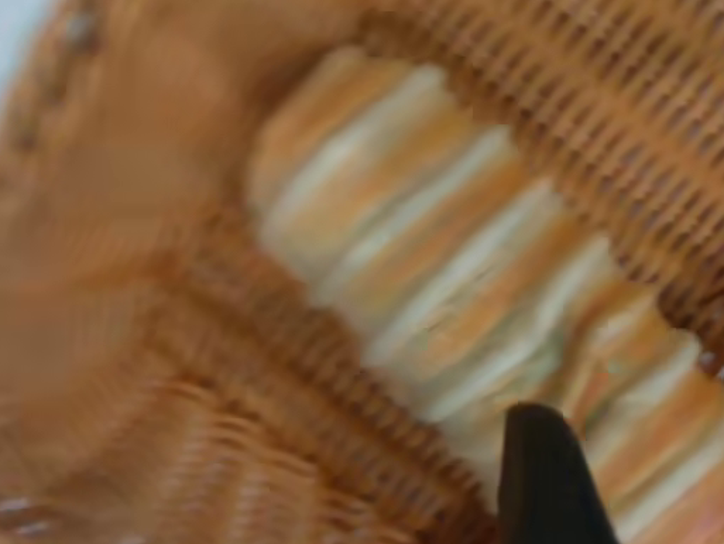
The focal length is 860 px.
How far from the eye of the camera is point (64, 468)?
7.91 inches

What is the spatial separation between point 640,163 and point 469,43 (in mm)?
60

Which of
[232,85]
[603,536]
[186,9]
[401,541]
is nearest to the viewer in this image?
[603,536]

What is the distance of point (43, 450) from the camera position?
0.200 meters

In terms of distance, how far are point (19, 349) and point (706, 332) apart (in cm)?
18.8

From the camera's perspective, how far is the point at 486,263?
0.680 ft

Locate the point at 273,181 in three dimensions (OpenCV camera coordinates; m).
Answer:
(-0.022, -0.022, 0.212)

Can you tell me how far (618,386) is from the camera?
20.8cm

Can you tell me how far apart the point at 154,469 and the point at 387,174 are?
0.313 ft

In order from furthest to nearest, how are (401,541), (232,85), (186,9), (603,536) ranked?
(401,541) → (232,85) → (186,9) → (603,536)

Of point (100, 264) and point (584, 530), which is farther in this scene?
point (100, 264)

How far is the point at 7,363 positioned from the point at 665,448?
0.155m

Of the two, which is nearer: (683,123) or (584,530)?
(584,530)

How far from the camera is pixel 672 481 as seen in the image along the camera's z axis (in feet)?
0.678

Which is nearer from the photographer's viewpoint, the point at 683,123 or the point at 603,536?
the point at 603,536

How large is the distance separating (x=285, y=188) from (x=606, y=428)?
95mm

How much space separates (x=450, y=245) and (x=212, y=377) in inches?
3.58

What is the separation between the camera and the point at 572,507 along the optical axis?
9.4cm

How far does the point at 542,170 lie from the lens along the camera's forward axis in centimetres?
24.8

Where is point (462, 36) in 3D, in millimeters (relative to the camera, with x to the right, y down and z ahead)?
(28, -66, 244)

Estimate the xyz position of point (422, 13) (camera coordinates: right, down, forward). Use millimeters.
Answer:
(17, -72, 242)

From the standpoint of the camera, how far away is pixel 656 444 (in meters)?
0.207

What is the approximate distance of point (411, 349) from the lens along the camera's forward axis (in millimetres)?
212
